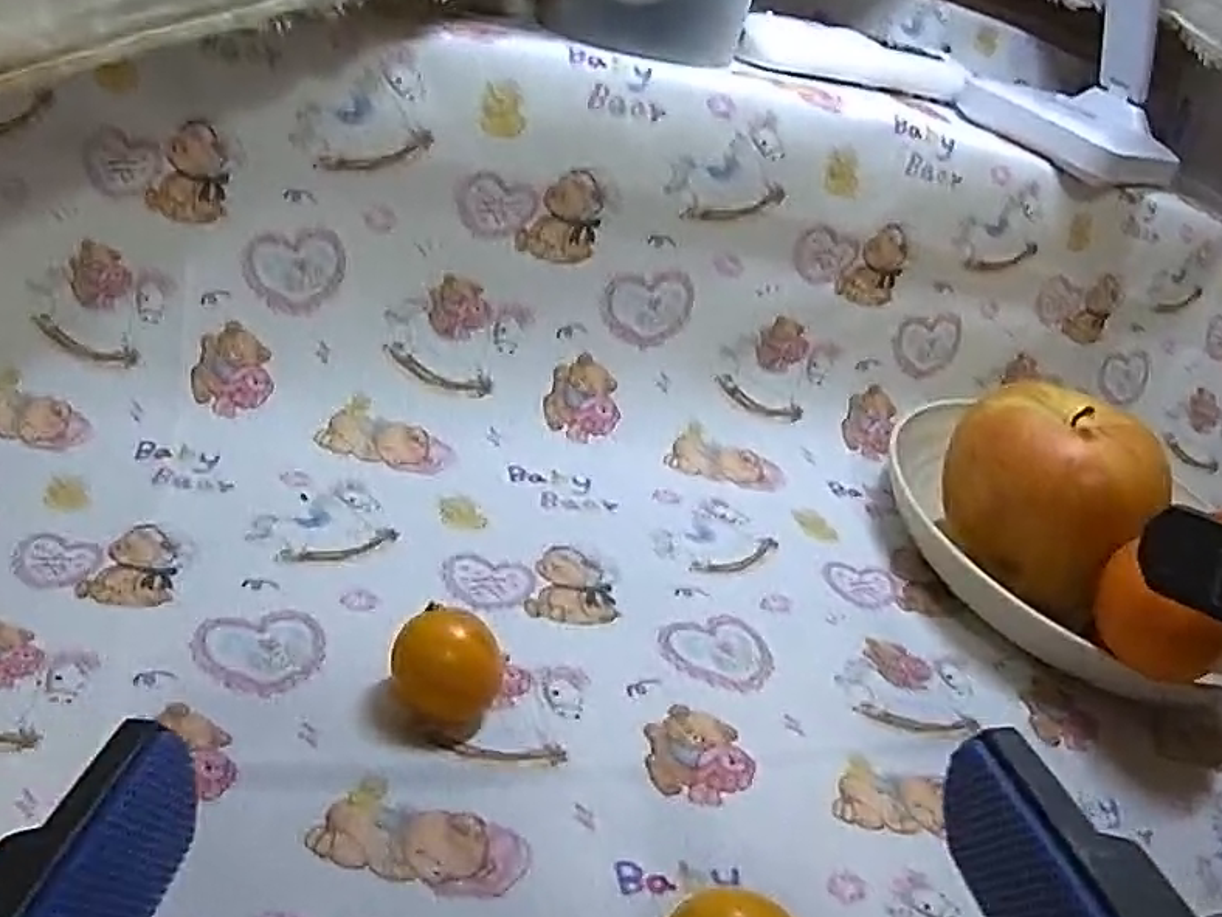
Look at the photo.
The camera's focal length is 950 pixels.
<question>Someone wants to drag the orange located at (442, 661) to the cream plate located at (1002, 619). Do they drag it right or left in the picture?</question>
<answer>right</answer>
<question>Would the gripper, opening to 1 cm, be too small for the orange located at (442, 661)? Write 1 for yes and 0 for no.</question>
<answer>1</answer>
